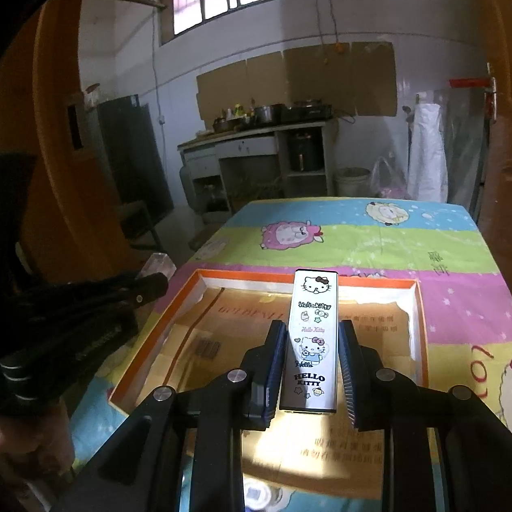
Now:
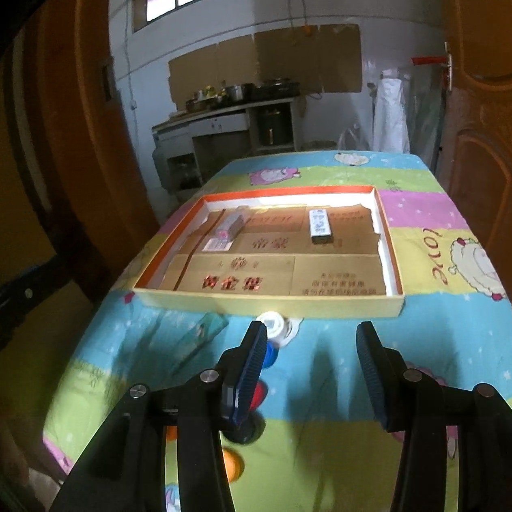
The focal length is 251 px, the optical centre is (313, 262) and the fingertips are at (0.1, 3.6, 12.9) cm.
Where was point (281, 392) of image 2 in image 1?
out of view
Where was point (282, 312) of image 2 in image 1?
[271, 483]
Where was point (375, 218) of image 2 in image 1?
[412, 329]
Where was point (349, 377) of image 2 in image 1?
out of view
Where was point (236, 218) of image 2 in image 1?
[235, 306]
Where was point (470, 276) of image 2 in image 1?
out of view
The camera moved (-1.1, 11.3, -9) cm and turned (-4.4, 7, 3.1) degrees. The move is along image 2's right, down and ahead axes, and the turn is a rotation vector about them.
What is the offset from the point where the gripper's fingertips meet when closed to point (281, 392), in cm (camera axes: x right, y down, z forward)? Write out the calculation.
Same point in image 1: out of view, so can't triangulate
Depth by eye ~ 18.4 cm
Right of the camera ~ -2.6 cm
Down from the camera ~ 10.6 cm
From the fingertips = (right, down, depth) - fingertips = (-2.6, 10.6, 18.4) - (0.1, 3.6, 12.9) = (-2.7, 7.0, 5.5) cm
Is that point where the fingertips would close? no
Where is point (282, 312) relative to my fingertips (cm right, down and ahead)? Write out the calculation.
Same point in image 1: (271, 483)
Lens distortion: too large to triangulate
Depth by eye ~ 23.4 cm
Right of the camera = (x - centre x) * depth / focal length = (282 - 313) * 23.4 / 251 = -2.9 cm
Down from the camera = (y - centre y) * depth / focal length = (312 - 262) * 23.4 / 251 = 4.7 cm
From the fingertips = (right, down, depth) - fingertips = (-2.9, 4.7, 23.4) - (0.1, 3.6, 12.9) = (-3.0, 1.1, 10.5) cm
Is that point where the fingertips would close? no
